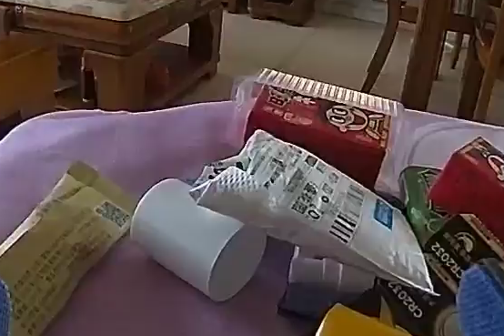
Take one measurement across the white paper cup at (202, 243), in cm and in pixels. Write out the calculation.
Physical span ≈ 5.9 cm
Endpoints: (138, 203), (252, 275)
Span in the image = √((252 - 138)² + (275 - 203)²) = 135 px
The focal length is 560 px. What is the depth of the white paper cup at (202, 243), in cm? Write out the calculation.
Depth = focal length · physical span / span in the image = 560 · 5.9 / 135 = 24.5 cm
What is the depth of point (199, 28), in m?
2.285
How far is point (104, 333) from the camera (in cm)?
21.7
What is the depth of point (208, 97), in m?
2.199
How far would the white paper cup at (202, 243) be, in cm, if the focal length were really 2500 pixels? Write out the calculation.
Depth = focal length · physical span / span in the image = 2500 · 5.9 / 135 = 109.3 cm
